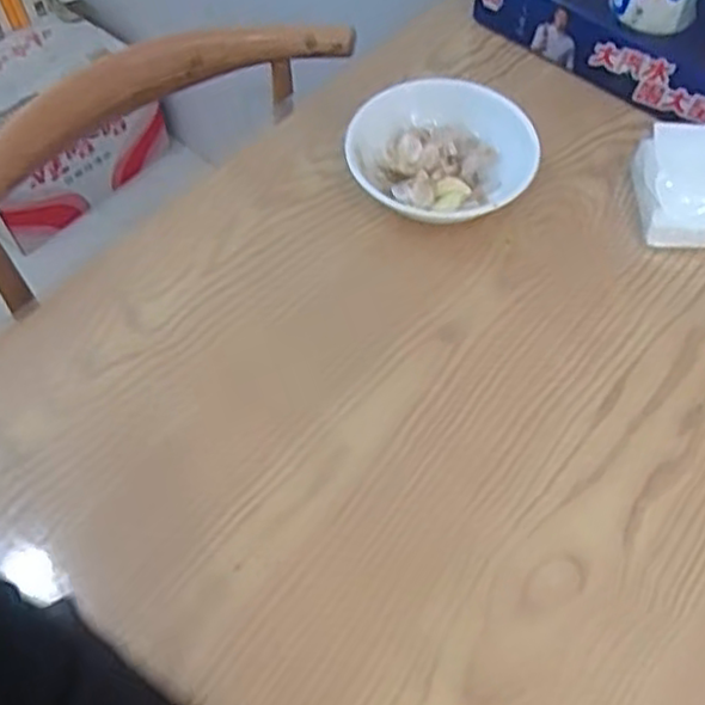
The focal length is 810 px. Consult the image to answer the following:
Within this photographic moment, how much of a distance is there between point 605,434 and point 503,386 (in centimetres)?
7.4

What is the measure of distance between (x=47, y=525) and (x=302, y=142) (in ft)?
1.218

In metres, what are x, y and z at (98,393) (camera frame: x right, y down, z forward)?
(-0.178, 0.028, 0.573)

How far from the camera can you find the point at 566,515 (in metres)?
0.519

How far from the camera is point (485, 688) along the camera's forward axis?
18.47 inches

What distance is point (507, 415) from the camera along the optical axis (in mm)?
556

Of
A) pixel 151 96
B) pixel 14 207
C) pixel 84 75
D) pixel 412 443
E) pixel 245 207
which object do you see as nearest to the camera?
pixel 412 443

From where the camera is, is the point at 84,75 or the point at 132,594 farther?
the point at 84,75

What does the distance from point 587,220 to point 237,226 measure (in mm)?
279

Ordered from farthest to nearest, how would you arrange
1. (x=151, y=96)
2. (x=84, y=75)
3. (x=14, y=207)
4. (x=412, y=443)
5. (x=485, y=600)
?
(x=14, y=207) → (x=151, y=96) → (x=84, y=75) → (x=412, y=443) → (x=485, y=600)

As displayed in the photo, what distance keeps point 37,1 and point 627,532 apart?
141.7 cm

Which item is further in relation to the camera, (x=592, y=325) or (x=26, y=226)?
(x=26, y=226)

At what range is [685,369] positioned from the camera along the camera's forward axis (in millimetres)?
570

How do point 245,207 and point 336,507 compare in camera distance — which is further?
point 245,207

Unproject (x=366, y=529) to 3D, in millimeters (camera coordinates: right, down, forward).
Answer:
(9, 112, 519)

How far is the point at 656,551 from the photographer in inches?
19.86

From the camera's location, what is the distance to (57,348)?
1.956ft

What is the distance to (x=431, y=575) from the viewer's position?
503mm

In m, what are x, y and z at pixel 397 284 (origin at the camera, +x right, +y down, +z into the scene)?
(0.034, -0.052, 0.616)

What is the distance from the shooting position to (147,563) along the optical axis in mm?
509

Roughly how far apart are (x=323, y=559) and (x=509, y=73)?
1.569 ft

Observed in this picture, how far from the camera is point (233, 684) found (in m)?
0.475

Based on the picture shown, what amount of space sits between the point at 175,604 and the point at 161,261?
0.850 ft
